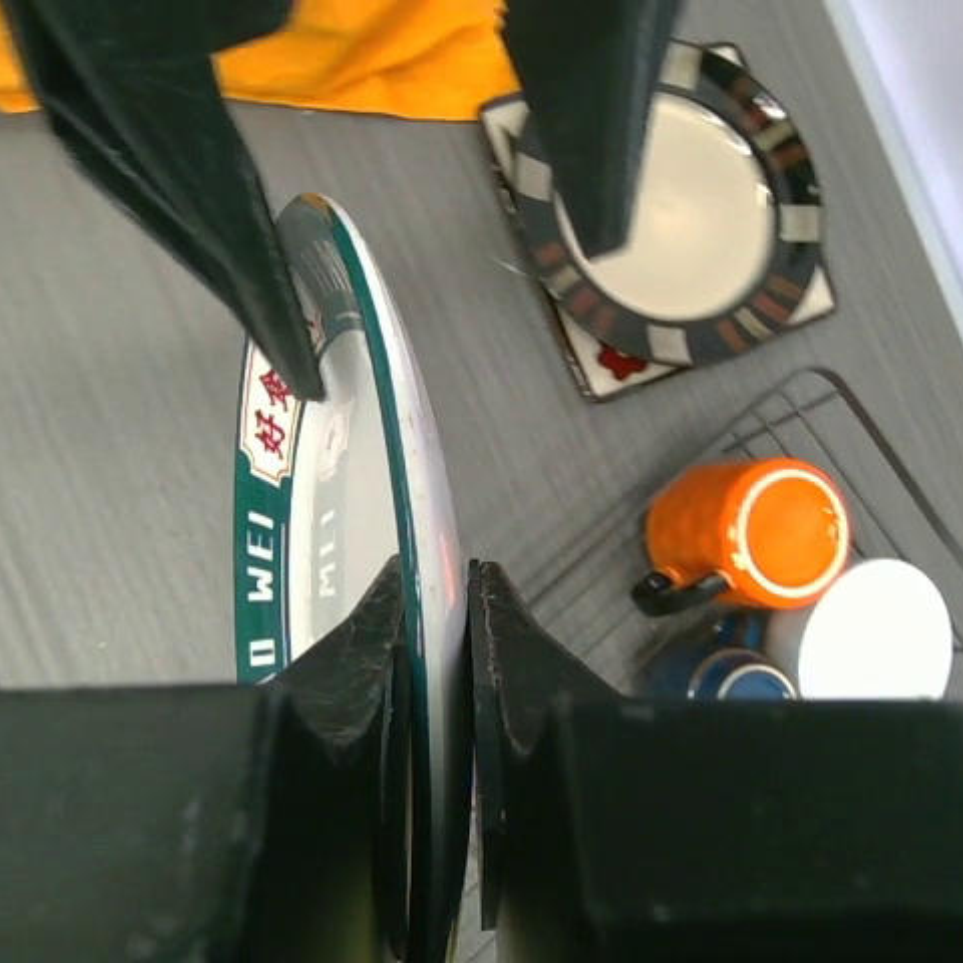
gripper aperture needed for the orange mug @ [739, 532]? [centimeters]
8 cm
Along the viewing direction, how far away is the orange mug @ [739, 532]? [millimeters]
415 mm
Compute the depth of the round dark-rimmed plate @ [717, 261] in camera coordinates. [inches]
21 in
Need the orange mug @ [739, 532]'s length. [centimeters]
11 cm
